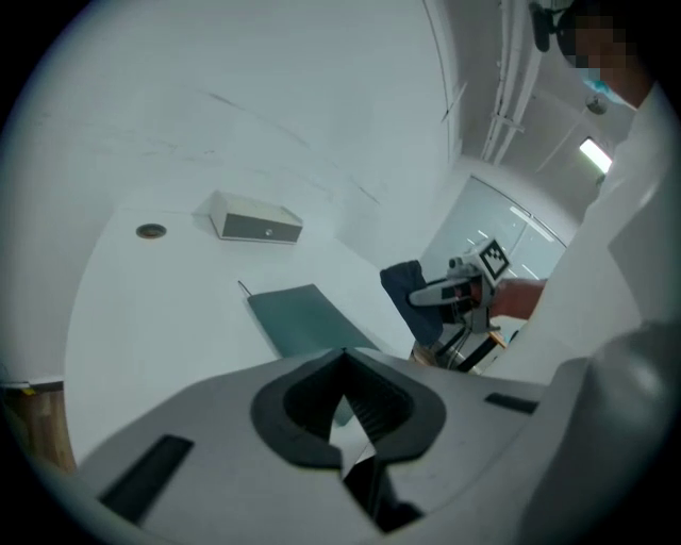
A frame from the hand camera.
camera to the surface at x=199, y=307 distance pls
[millimetres] Just the number.
=> 159
Which is farther out, the surface at x=317, y=155 or the surface at x=442, y=171?
=> surface at x=442, y=171
I want to know how far the surface at x=470, y=306 is from the camera. [millimetres] Just the number.
=> 226
Depth-wise, which is further back, the surface at x=208, y=277 or the surface at x=264, y=283?
=> surface at x=264, y=283
Tell me how far into the scene the surface at x=331, y=210 sits, measured from the camera. [millimetres] Just the number.
=> 682
Distance between the surface at x=264, y=283 and the surface at x=199, y=307 please
[millimetres] Just the number.
=> 118
